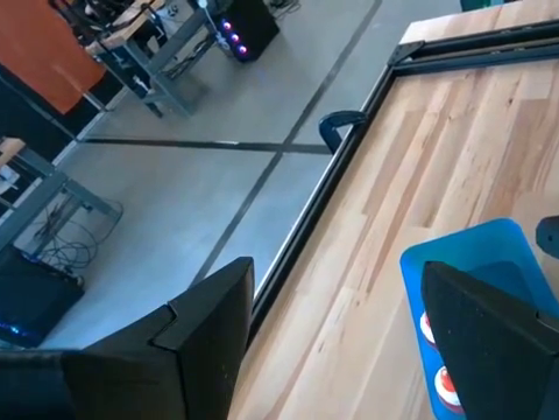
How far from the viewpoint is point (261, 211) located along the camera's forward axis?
6.764ft

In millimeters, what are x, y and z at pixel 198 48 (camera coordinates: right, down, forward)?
(-732, -1475, 3517)

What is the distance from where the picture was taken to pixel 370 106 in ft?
2.305

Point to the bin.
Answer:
(483, 263)

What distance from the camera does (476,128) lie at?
22.00 inches

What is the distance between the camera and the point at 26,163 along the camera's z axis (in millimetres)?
2455

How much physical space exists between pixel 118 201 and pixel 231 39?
1643mm

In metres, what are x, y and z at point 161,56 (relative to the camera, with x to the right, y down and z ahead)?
(-0.966, -1.261, 3.190)

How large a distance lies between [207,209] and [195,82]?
197.4 cm

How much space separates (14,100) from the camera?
12.881ft

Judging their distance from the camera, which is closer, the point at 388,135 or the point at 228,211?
the point at 388,135

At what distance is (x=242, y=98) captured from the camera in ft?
10.099

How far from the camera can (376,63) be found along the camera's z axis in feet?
7.905

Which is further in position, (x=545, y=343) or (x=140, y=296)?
(x=140, y=296)

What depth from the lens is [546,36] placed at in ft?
1.903

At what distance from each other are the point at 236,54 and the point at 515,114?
3186mm

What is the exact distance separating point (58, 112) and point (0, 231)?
231.9cm
